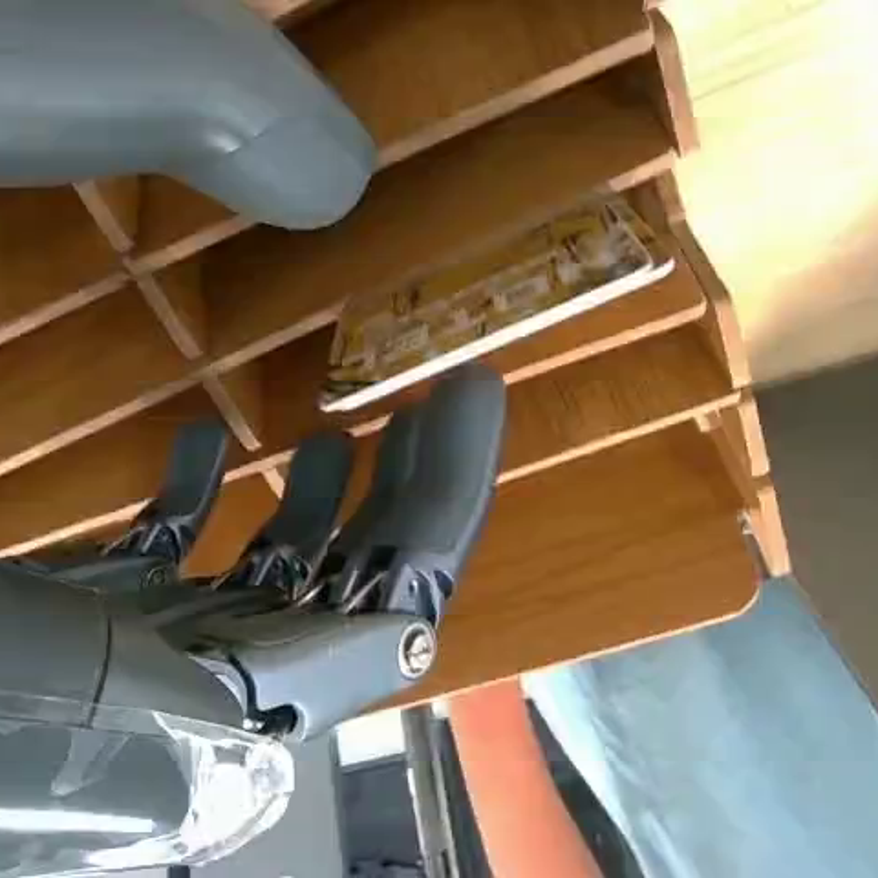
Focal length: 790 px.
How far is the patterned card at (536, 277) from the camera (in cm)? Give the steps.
Physical size: about 5.4 cm
Edge pixels: (331, 364), (648, 230)
Apparent size = sqrt((648 - 331)^2 + (364 - 230)^2) = 344 px
Distance = focal length * physical size / apparent size = 790 * 5.4 / 344 = 12.4 cm
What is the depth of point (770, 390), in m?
0.36
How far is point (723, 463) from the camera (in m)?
0.21
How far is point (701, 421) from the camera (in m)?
0.21
